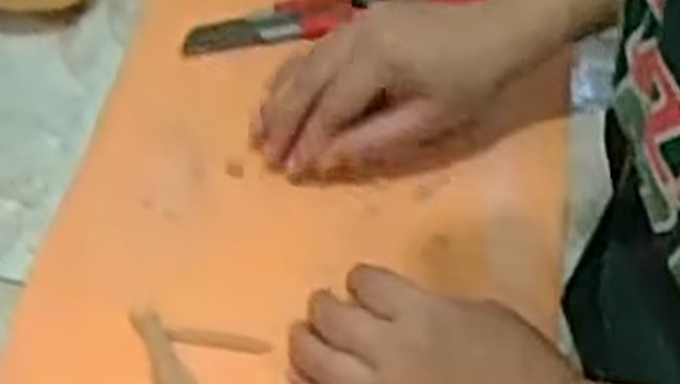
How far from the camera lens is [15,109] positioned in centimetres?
73.8

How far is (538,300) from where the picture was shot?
0.651 metres

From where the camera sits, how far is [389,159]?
0.693 meters

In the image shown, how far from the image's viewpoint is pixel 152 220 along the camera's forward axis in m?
0.680

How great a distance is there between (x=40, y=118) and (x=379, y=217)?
0.632 ft

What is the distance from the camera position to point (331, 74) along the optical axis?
662 mm

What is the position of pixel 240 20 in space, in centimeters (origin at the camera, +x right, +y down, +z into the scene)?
(-5.6, -9.7, 78.1)

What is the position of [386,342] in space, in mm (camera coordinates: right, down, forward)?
(19, 60, 554)

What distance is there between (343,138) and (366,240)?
0.171 feet

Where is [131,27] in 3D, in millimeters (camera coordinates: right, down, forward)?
(-117, -92, 780)

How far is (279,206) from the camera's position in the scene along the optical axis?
682 mm

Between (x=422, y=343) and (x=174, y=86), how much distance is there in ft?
0.883

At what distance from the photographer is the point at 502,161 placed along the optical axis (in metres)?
0.695

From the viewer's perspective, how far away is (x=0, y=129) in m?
0.730

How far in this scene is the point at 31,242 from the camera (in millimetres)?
671
